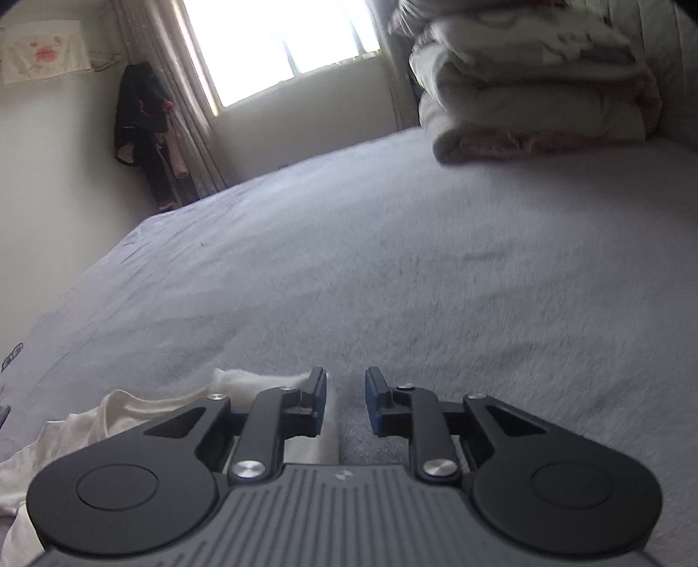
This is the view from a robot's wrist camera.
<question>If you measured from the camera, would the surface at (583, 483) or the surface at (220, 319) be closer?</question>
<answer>surface at (583, 483)</answer>
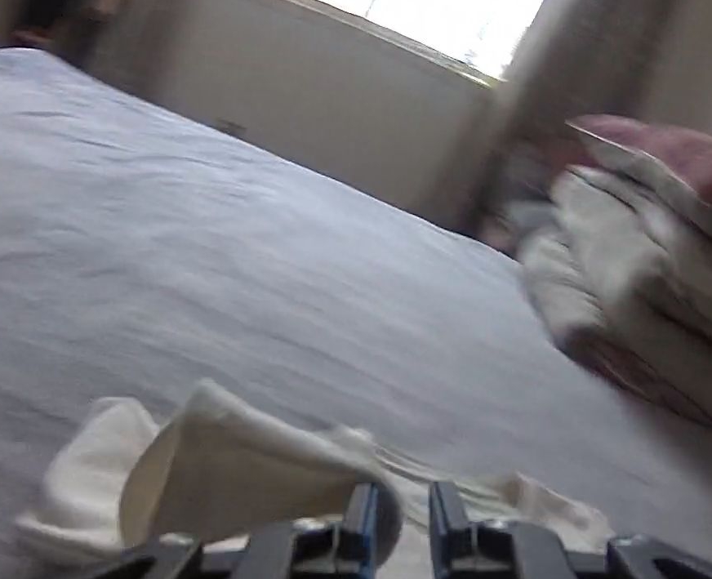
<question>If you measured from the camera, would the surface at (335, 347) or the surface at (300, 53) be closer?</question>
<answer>surface at (335, 347)</answer>
